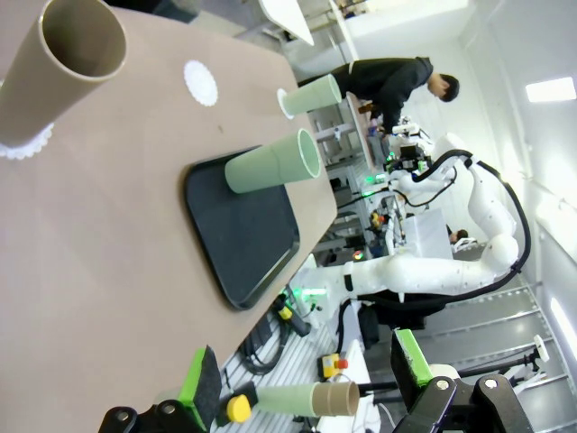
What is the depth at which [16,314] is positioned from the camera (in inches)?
8.81

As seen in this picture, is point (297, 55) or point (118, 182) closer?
point (118, 182)

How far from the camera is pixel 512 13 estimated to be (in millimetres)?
2228

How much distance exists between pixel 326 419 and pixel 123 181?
94.2 cm

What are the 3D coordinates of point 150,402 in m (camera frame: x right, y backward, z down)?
(-0.168, -0.335, 0.220)

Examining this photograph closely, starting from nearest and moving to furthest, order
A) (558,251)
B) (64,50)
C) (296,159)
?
(64,50)
(296,159)
(558,251)

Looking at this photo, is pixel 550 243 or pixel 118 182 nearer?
pixel 118 182

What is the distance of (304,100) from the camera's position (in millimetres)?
897

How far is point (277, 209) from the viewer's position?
2.470 ft

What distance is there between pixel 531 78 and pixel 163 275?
3.691 metres

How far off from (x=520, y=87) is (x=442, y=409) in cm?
397.7

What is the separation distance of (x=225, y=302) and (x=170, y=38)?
1.588ft

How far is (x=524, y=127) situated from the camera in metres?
3.001

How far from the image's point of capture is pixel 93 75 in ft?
0.760

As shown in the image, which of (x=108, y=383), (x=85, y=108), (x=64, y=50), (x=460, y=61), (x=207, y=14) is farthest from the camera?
(x=460, y=61)

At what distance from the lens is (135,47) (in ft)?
1.412

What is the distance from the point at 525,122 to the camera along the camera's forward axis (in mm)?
2929

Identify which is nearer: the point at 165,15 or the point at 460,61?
the point at 165,15

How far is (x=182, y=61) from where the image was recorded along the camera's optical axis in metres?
0.535

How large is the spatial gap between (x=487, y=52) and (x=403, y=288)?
3882 millimetres

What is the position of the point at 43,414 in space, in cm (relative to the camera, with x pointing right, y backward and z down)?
(-23.6, -21.2, 18.6)

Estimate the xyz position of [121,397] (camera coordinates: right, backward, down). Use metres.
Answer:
(-0.189, -0.303, 0.199)

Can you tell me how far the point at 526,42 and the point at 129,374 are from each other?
3746mm
